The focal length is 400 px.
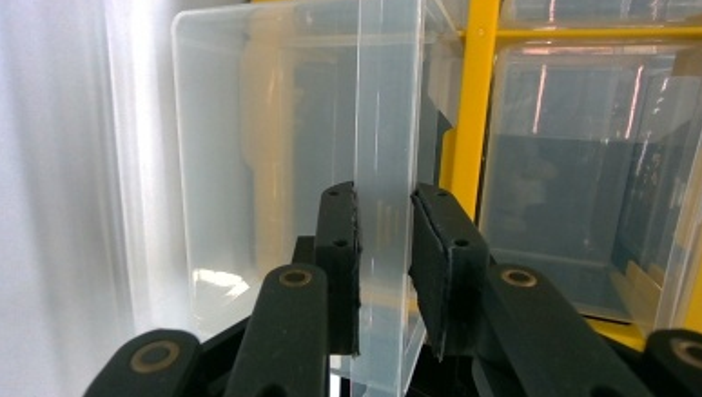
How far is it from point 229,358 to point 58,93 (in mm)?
102

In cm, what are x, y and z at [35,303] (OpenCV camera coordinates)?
(-9.4, 3.1, 11.7)

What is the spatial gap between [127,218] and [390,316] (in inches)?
4.28

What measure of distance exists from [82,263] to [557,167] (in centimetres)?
18.1

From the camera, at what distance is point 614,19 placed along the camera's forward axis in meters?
0.155

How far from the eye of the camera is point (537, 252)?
0.578 ft

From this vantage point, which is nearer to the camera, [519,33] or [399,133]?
[399,133]

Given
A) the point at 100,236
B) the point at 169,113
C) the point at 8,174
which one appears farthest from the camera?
the point at 169,113

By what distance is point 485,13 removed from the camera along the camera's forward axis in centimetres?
15.7

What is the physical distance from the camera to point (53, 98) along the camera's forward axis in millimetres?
115

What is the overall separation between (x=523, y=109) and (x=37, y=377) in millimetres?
199

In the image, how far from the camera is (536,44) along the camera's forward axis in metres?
0.162

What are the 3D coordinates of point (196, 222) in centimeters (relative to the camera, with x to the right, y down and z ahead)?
(-6.4, 1.0, 16.5)

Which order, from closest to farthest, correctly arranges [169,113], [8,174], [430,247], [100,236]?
[430,247] < [8,174] < [100,236] < [169,113]

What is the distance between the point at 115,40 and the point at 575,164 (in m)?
0.179

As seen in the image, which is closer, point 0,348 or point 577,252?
point 0,348

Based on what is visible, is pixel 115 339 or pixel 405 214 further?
pixel 115 339

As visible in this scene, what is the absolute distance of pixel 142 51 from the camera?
0.460ft

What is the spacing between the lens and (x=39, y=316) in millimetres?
119

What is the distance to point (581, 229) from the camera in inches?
6.65

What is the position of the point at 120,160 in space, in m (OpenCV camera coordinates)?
(-0.081, -0.013, 0.138)

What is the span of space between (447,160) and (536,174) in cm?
3.8

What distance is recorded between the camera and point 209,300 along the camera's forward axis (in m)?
0.180
